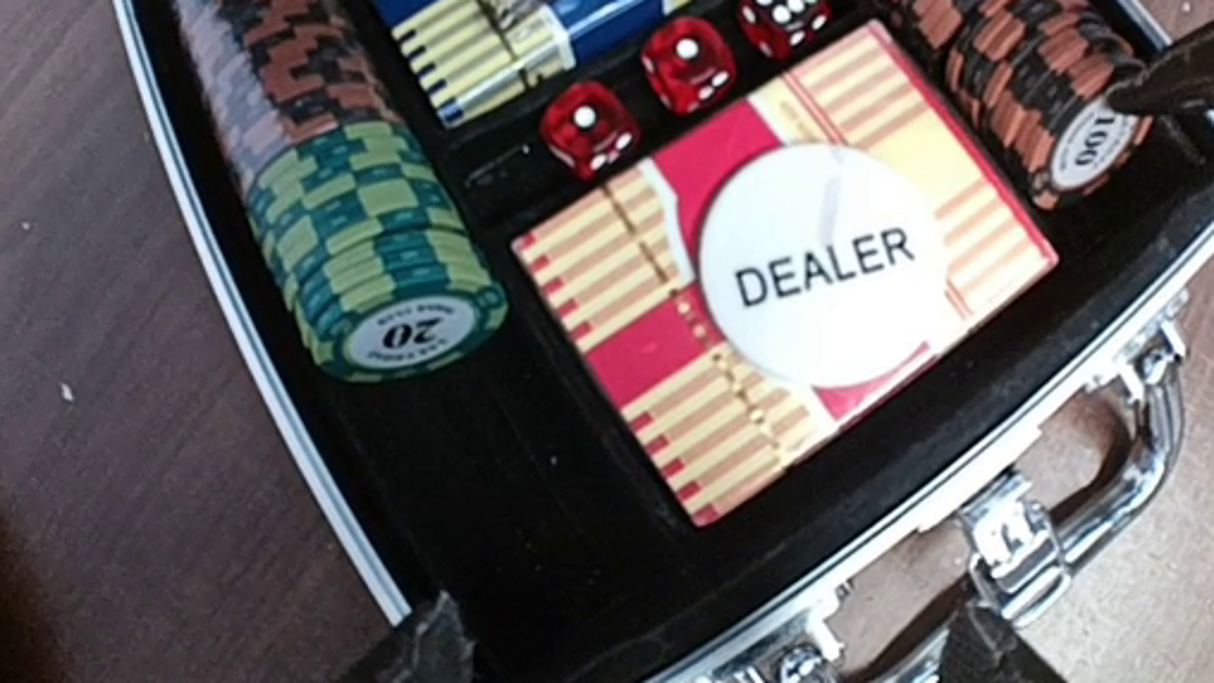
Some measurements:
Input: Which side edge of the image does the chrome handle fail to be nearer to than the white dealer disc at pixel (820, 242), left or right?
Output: left
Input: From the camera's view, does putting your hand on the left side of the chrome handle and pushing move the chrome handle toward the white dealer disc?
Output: no
